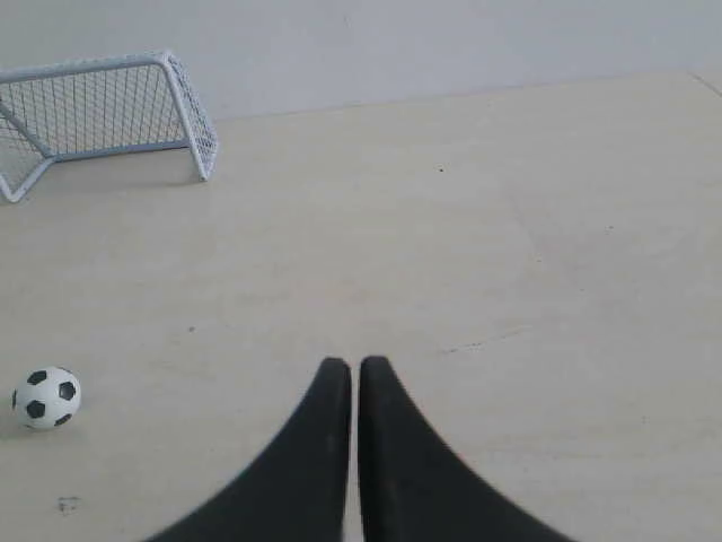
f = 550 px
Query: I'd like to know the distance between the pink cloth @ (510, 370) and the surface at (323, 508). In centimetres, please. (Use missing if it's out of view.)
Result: missing
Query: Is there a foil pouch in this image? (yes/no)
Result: no
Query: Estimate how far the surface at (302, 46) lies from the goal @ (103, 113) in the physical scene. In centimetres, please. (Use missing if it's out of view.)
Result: 24.0 centimetres
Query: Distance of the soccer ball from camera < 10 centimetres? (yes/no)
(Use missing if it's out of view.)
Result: no
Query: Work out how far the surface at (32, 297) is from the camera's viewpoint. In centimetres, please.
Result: 43.7 centimetres
